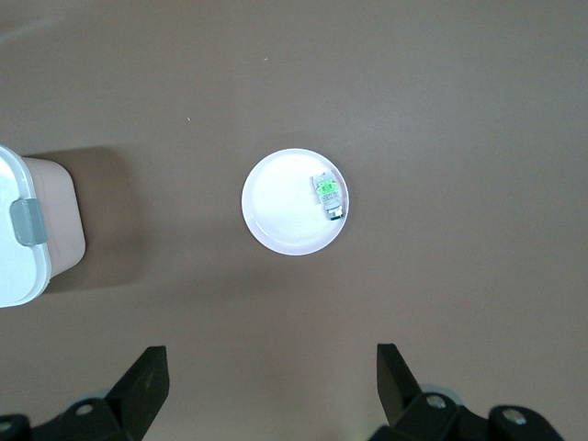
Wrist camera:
What depth does the camera see the white box seen at column 24, row 266 at (mm)?
499 millimeters
Where along the depth axis is the pink plate seen at column 280, row 220, counting from the camera (mm)?
629 millimeters
will need to grip the pink plate seen at column 280, row 220, how wide is it
I need it in mm.
184 millimeters
